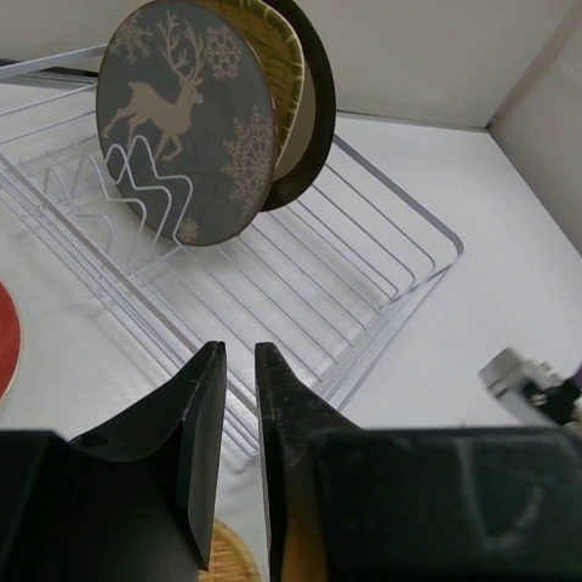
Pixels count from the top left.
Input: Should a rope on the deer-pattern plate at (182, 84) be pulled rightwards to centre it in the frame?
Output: Yes.
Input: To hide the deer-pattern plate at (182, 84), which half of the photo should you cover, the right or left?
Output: Left.
